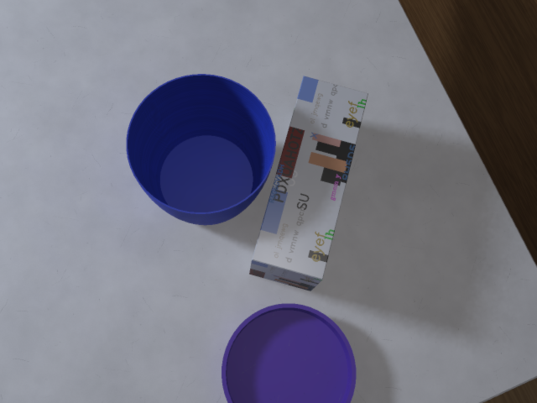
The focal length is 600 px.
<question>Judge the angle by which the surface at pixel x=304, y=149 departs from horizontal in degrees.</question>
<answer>0 deg</answer>
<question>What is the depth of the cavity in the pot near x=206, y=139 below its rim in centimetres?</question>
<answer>11.5 centimeters</answer>
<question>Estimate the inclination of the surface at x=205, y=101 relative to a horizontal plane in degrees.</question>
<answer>83 deg</answer>
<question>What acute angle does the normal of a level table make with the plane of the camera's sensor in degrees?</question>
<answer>74 deg</answer>
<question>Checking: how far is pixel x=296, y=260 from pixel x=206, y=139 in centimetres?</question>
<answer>19.6 centimeters</answer>
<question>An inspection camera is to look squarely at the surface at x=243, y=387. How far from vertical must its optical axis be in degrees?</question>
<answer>0 deg</answer>
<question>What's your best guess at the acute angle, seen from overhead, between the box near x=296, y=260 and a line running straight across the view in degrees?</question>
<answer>75 deg</answer>
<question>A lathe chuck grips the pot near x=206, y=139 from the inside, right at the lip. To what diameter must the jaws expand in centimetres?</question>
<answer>13.6 centimeters</answer>
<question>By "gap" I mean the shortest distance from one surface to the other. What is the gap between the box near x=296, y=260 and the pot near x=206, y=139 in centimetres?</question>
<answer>0.6 centimeters</answer>
